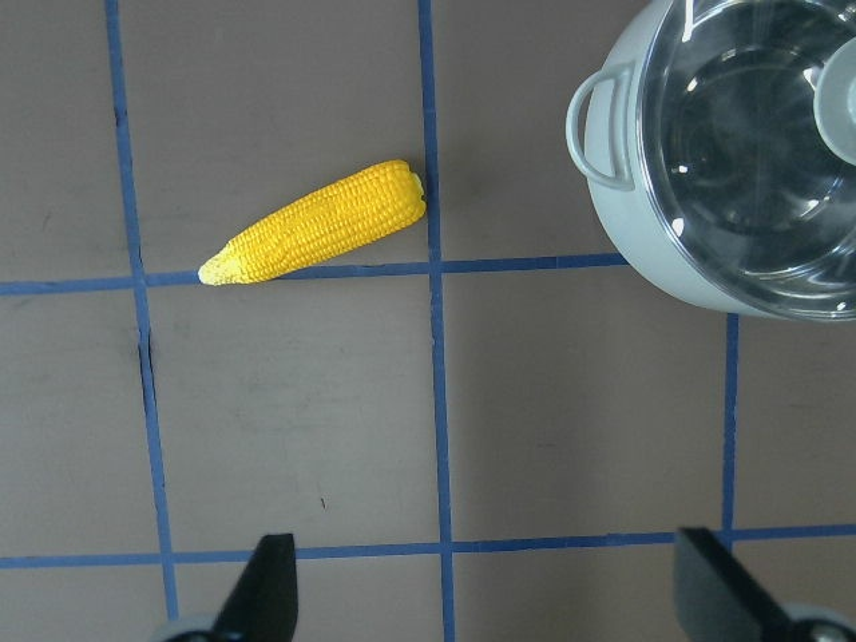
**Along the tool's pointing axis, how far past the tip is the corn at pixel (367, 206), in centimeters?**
29.9cm from the fingertips.

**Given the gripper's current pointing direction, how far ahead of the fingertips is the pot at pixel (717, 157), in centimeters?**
I'd say 29.0cm.

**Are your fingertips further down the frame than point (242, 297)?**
Yes.

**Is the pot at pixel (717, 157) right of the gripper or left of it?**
That's right.

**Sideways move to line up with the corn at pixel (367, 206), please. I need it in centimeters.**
5.9cm to the left, roughly.

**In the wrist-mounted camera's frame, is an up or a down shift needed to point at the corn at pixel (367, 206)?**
That's a move up.

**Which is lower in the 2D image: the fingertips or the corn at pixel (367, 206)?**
In the 2D image, the fingertips appear lower than the corn at pixel (367, 206).

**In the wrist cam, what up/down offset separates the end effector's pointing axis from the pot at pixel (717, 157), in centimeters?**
14.4cm up in the tool frame.

